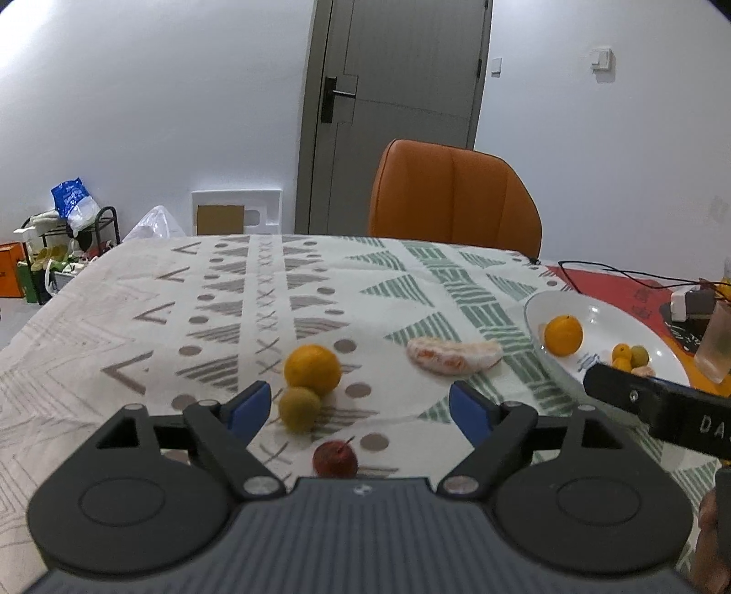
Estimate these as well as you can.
In this picture, how far from the camera is the peeled citrus segment? Roughly is fine.
=> About 260 mm.
How broad is the small yellow-green fruit at (299, 407)? Roughly is fine.
=> 26 mm, roughly.
Need the closer of the orange chair and the small yellow-green fruit at (299, 407) to the camera.
=> Going with the small yellow-green fruit.
